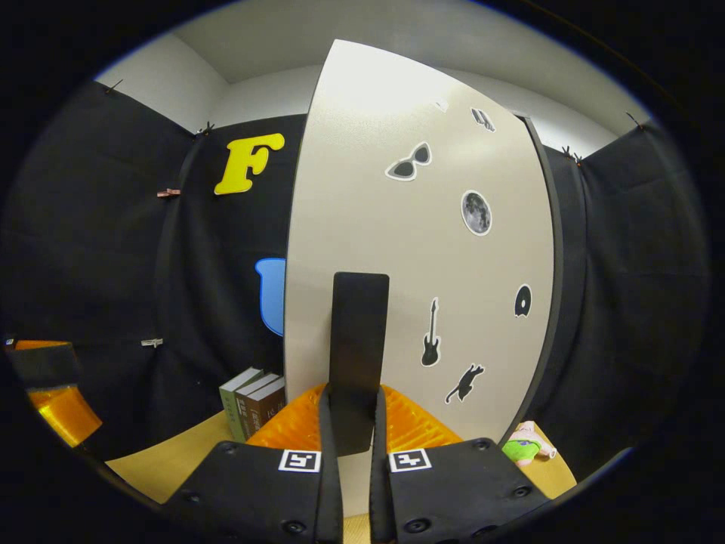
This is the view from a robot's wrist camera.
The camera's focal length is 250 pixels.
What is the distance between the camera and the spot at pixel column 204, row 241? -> 0.76 meters
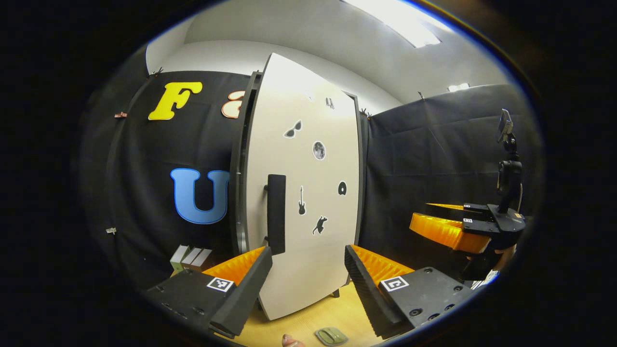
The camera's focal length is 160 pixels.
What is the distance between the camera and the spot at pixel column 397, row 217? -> 0.95 meters
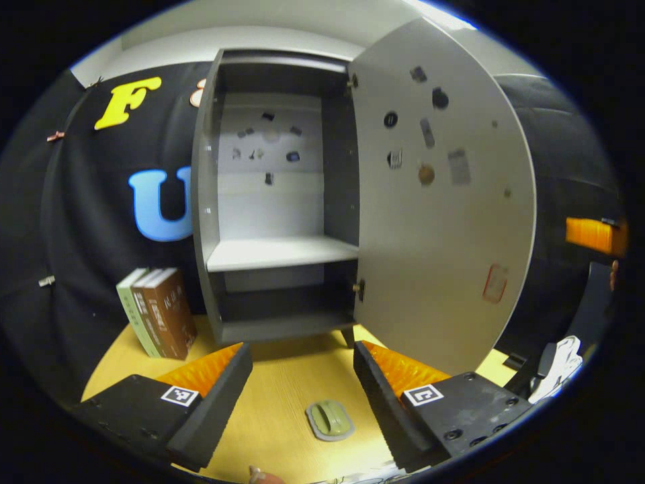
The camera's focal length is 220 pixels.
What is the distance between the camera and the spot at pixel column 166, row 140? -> 0.60 meters
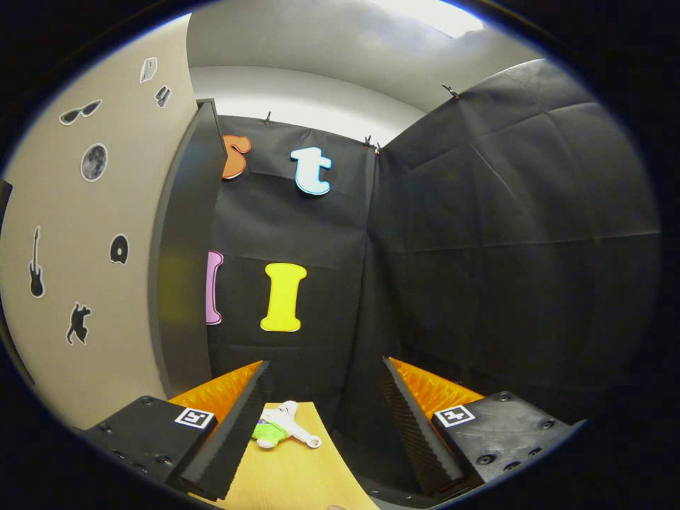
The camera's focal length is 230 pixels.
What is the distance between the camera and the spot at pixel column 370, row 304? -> 0.88 meters
